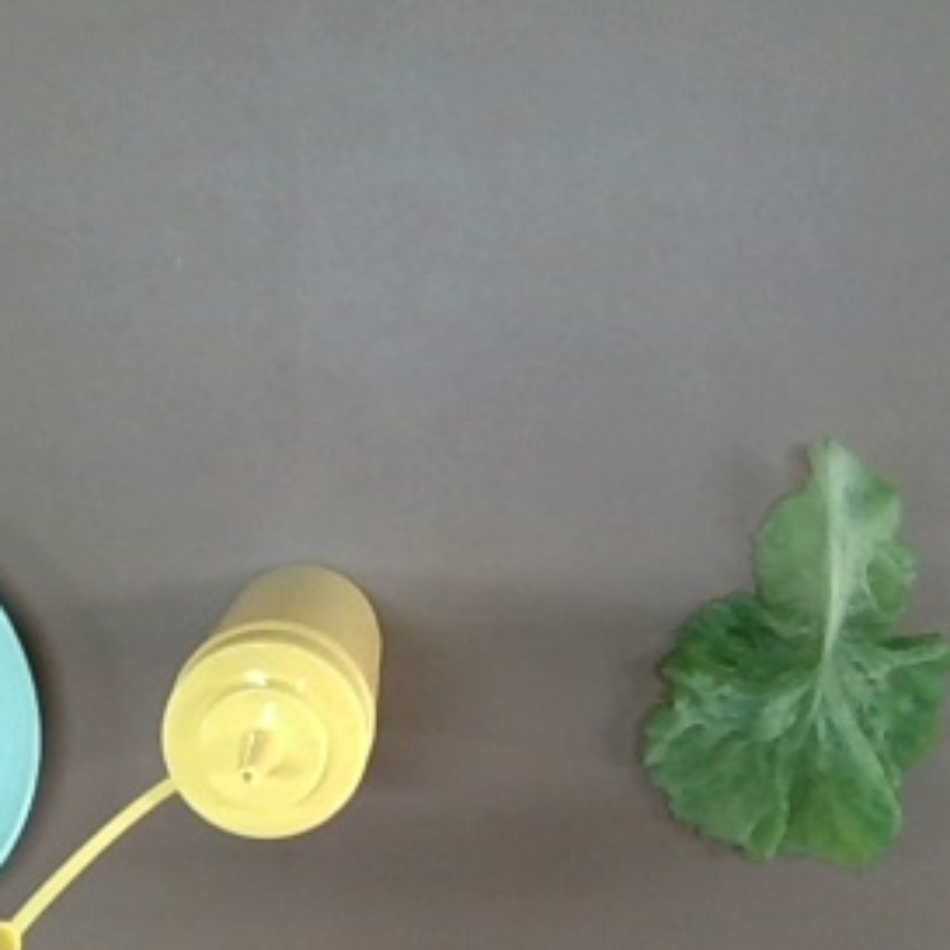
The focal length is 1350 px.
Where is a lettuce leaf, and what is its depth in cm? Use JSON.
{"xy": [788, 729], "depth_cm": 54.0}
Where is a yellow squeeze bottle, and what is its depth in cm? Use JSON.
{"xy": [273, 711], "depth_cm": 38.7}
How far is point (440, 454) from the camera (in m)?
0.542
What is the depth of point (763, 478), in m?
0.538
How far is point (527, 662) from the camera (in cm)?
55.7
